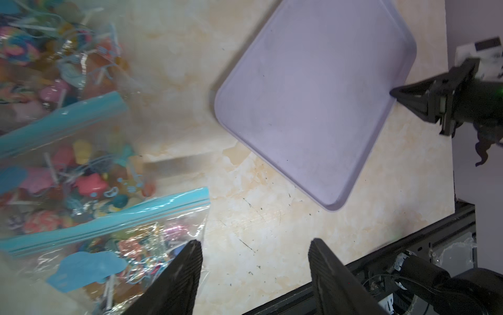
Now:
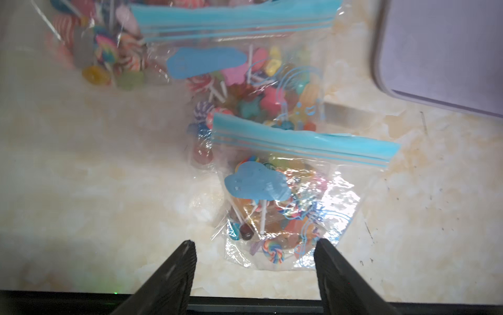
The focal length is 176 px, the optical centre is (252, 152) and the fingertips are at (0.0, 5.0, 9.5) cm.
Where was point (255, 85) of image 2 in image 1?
[67, 181]
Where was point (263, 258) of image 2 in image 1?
out of view
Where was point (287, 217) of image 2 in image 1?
[132, 282]
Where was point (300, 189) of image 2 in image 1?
[150, 247]
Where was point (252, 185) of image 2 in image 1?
[81, 273]
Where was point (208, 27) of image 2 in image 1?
out of view
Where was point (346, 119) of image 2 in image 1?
[187, 166]
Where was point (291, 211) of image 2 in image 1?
[135, 275]
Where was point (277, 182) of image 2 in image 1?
[108, 259]
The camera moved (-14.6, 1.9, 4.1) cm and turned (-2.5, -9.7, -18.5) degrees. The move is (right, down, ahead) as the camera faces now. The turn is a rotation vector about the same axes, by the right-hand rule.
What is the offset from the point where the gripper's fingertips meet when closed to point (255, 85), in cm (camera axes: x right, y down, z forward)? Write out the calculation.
Same point in image 1: (67, 181)
Lens distortion: small
Without the rotation = (67, 181) rotated by (2.5, 9.7, 18.5) degrees = (122, 122)
Parallax in x = 122 - 255 = -133 px
Pixels from centre = 122 - 252 = -130 px
Depth = (focal length * move right - pixels from centre * move ahead) / parallax = (176 * (-14.6) - (-130) * 4.1) / (-133) = (-2569.6 - (-533)) / (-133) = -2036.6 / (-133) = 15.3 cm
Right of the camera ~ 0.3 cm
Down from the camera ~ -5.4 cm
Offset = (right, down, depth) - fingertips = (0.3, -5.4, 15.3) - (0.0, 5.0, 9.5) = (0.3, -10.4, 5.8) cm
Is that point where the fingertips would close? no
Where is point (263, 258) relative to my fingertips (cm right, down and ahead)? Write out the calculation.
Same point in image 1: out of view, so can't triangulate
Depth ~ 18.2 cm
Right of the camera ~ 1.1 cm
Down from the camera ~ 10.3 cm
Offset = (right, down, depth) - fingertips = (1.1, 10.3, 18.2) - (0.0, 5.0, 9.5) = (1.1, 5.3, 8.7) cm
Is that point where the fingertips would close? no
